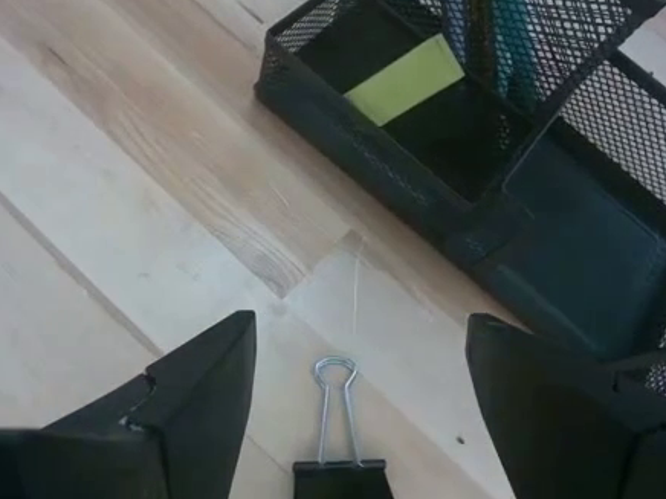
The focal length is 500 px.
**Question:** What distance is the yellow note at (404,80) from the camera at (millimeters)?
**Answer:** 210 mm.

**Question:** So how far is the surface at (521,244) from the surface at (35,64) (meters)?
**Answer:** 0.223 m.

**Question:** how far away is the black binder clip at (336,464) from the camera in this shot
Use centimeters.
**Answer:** 17.3 cm.

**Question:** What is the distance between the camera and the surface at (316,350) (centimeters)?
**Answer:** 18.9 cm.

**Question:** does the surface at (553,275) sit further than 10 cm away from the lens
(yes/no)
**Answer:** Yes.

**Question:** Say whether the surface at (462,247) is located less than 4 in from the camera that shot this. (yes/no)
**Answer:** No.

